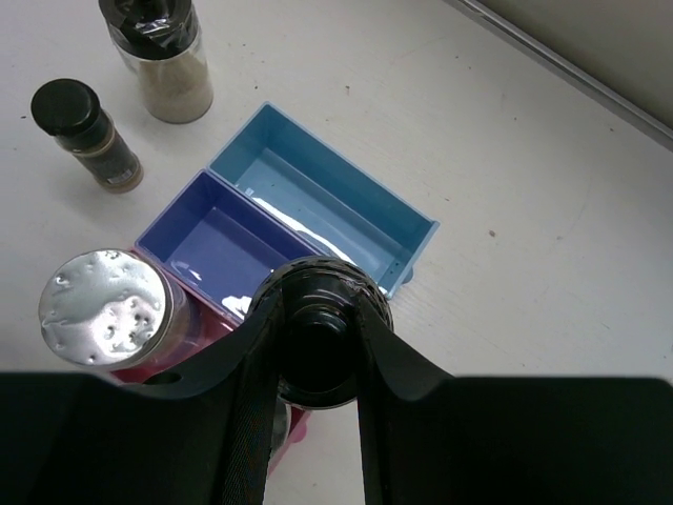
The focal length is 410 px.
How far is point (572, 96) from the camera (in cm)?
46.2
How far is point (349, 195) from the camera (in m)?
0.366
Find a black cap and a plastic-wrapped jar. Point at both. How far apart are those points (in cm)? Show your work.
Black cap: at (66, 109), depth ≈ 26.4 cm
Plastic-wrapped jar: at (155, 34), depth ≈ 28.2 cm
Gap across the image ≈ 7.7 cm
Depth gap = 28.2 − 26.4 = 1.8 cm
Total distance = √(gap across the image² + depth gap²) = √(7.7² + 1.8²) = 7.9 cm
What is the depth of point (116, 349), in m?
0.191
